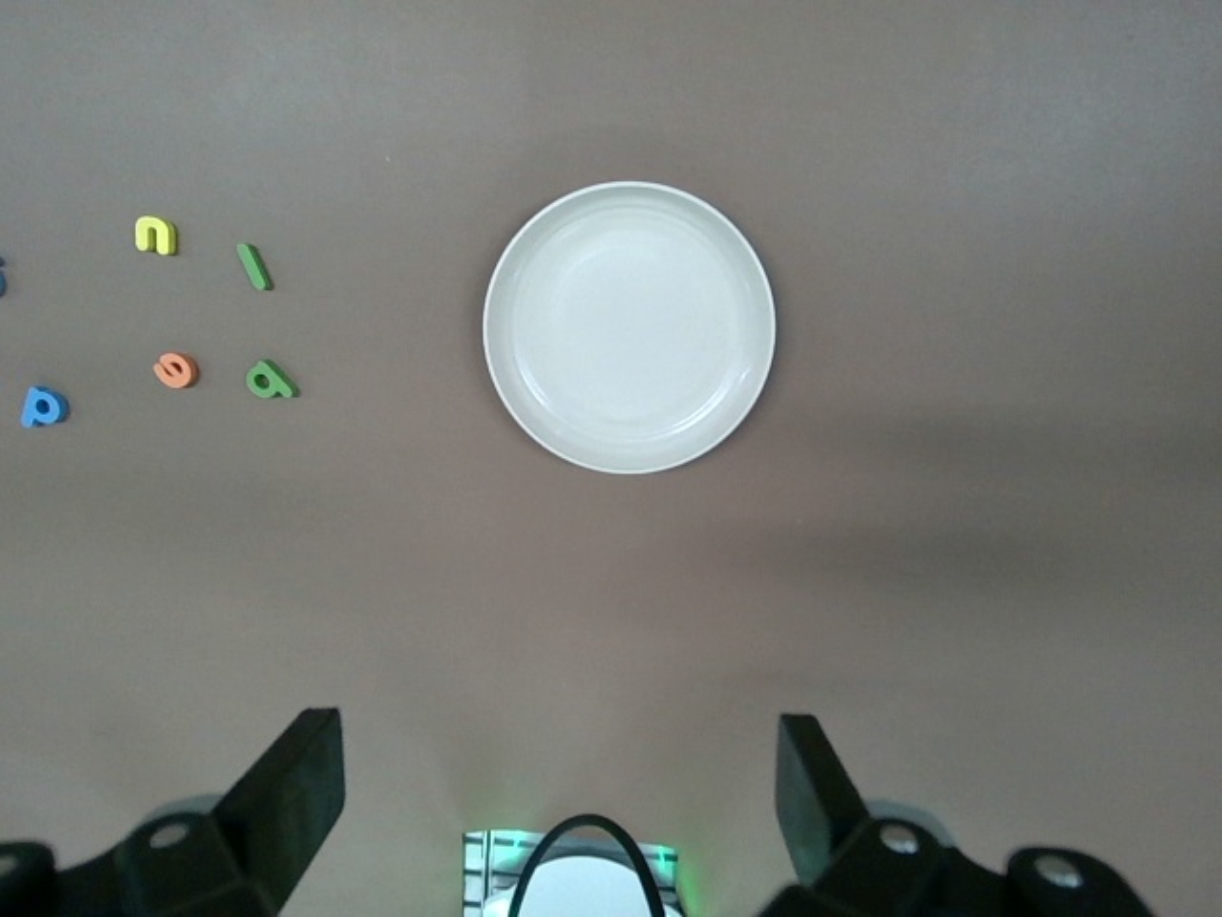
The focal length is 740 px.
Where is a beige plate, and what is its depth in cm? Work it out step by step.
Pixel: (629, 323)
Opposite edges: (482, 328), (776, 328)
Apparent size = 776 − 482 = 294 px
Real size ≈ 19.9 cm
Depth = focal length × real size / apparent size = 740 × 19.9 / 294 = 50.1 cm
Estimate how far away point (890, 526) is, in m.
0.55
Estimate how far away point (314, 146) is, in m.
0.49
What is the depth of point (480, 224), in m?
0.50
